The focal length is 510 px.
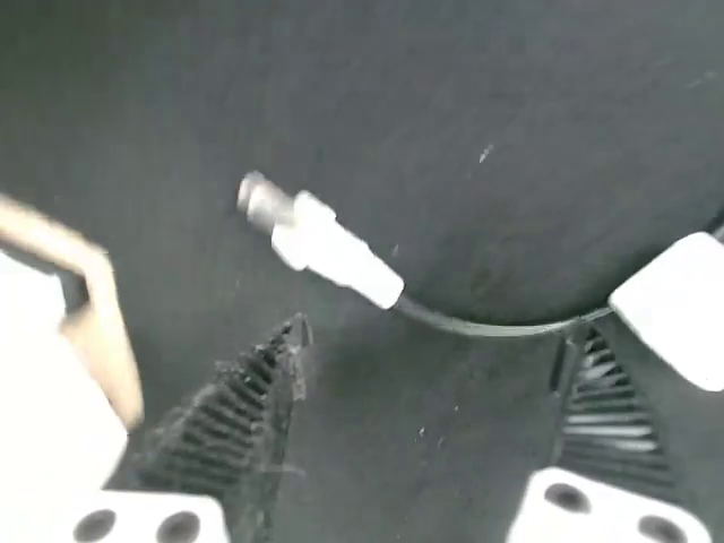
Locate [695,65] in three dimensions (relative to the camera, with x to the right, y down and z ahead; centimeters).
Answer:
(8.8, -5.2, 13.4)

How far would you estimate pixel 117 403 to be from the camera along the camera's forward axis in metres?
0.170

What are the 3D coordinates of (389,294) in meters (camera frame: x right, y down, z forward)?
(0.011, 0.009, 0.158)

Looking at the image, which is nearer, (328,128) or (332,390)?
(328,128)

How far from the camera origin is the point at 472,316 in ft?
0.540

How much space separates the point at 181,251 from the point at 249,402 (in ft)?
0.214

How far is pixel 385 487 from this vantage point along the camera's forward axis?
198 mm

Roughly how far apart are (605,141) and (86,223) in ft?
0.474

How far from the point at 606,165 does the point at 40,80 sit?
150mm

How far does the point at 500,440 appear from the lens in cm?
19.0

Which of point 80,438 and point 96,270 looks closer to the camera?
point 96,270

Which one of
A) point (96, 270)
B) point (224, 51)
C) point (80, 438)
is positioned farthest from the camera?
point (80, 438)

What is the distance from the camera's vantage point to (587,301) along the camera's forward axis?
0.540ft

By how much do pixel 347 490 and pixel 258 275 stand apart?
98 mm

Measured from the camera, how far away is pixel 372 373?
0.172 m

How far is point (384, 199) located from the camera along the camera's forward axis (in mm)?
145

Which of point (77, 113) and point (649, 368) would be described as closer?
point (77, 113)

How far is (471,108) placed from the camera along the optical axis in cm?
13.5

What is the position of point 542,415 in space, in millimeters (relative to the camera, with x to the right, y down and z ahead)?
(67, 54, 186)

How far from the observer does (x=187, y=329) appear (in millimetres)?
160

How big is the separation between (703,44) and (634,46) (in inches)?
0.73

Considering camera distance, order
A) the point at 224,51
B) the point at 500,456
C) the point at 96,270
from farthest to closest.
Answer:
the point at 500,456
the point at 96,270
the point at 224,51

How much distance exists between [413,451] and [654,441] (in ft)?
0.379
